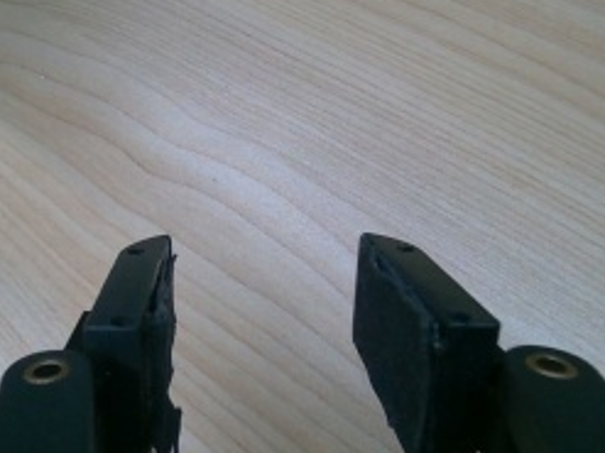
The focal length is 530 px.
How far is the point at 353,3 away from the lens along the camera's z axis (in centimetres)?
22.1

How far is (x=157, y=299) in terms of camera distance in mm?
82

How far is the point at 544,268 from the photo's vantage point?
16.9cm

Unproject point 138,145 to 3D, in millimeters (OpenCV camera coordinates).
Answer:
(-61, -30, 192)

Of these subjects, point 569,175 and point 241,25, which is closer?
point 569,175

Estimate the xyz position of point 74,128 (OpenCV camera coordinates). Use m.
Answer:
(-0.088, -0.038, 0.196)

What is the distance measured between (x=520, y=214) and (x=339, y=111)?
6.9 cm

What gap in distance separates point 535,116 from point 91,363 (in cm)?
17.3

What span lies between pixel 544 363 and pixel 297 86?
0.150 meters

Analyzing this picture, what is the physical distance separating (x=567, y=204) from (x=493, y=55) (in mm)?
63

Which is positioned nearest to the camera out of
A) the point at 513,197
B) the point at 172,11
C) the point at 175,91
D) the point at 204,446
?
the point at 204,446

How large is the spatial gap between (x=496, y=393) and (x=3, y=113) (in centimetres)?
20.4

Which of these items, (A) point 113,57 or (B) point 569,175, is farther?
(A) point 113,57

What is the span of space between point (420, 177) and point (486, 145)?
0.025 m

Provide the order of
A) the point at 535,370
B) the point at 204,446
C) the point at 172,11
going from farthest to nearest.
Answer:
the point at 172,11, the point at 204,446, the point at 535,370

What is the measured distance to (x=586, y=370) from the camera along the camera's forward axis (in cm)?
7.2

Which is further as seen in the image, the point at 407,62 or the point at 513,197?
the point at 407,62

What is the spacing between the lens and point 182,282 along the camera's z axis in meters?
0.167

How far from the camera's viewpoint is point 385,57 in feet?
0.680

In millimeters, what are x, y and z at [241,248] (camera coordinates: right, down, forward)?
(-20, 7, 173)

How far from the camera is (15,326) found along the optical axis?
160 millimetres

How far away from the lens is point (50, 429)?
0.054 m

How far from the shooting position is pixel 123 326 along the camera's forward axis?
0.069m
